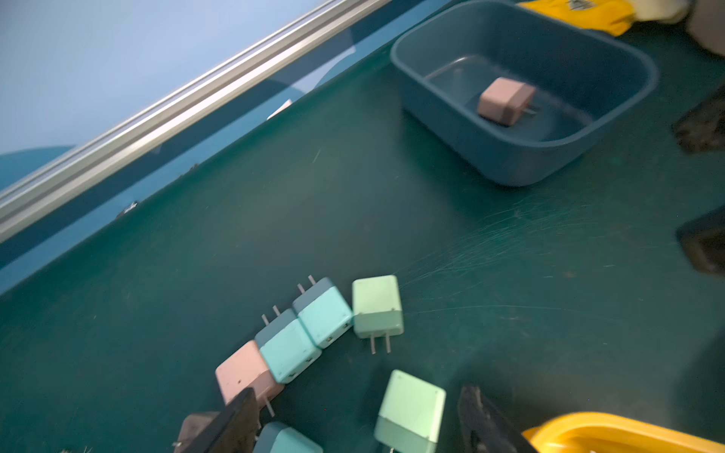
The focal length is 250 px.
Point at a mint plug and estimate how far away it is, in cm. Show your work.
Pixel: (412, 407)
Edge pixels: (380, 406), (441, 422)
Span in the image = sqrt((441 - 380)**2 + (422 - 406)**2) = 63 px
Real span ~ 4.1 cm
Distance from the camera = focal length * real span / span in the image = 250 * 4.1 / 63 = 16.3 cm
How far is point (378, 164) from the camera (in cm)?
30.5
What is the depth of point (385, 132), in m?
0.327
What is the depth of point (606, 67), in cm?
25.0
